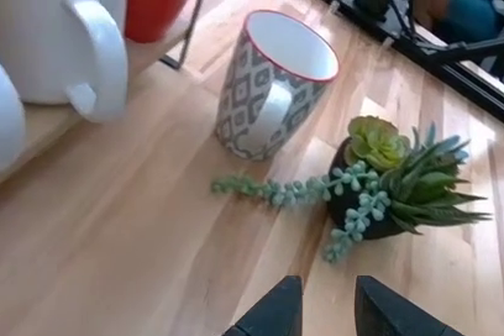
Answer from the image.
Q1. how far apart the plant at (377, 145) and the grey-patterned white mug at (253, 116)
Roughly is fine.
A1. 4 inches

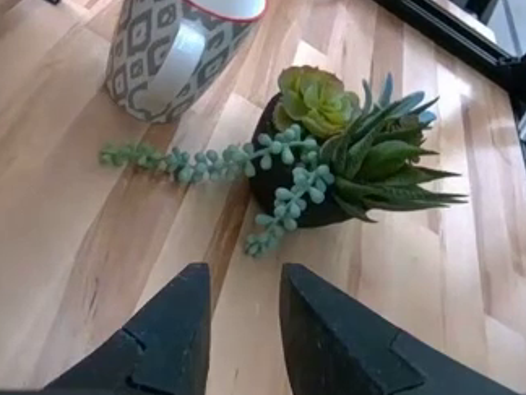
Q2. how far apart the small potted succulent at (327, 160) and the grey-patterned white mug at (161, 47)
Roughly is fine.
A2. 5 inches

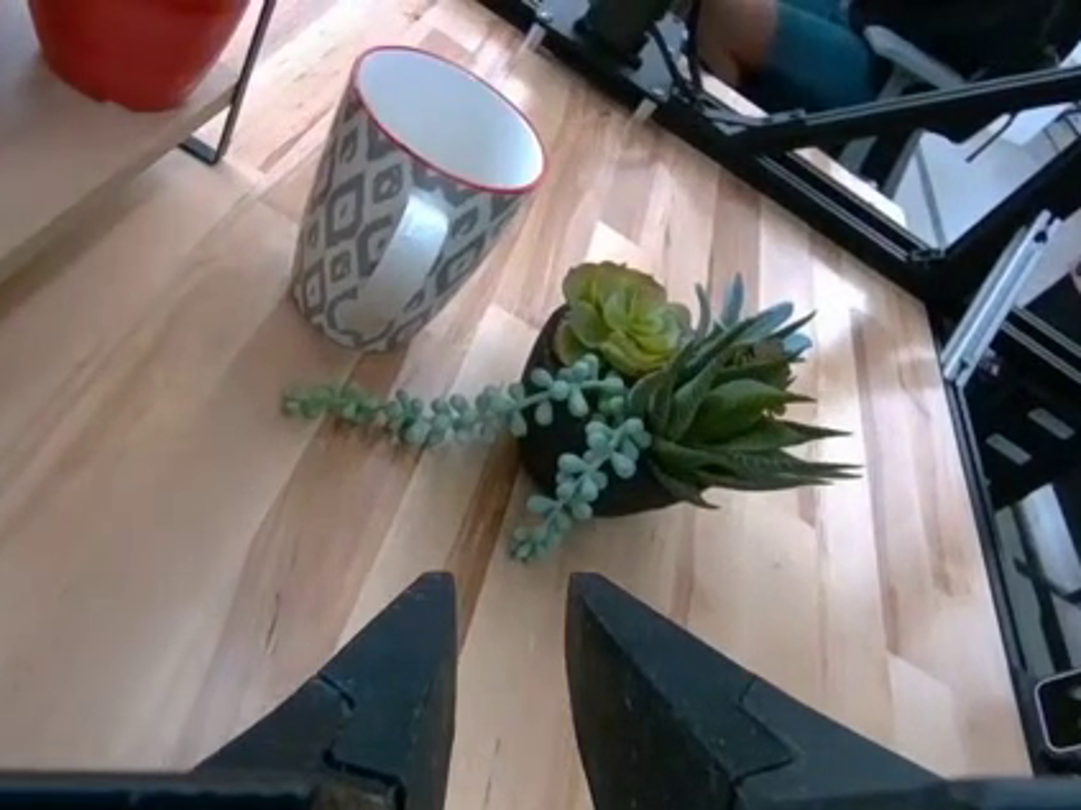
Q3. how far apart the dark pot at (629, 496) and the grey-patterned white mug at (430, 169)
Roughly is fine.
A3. 6 inches

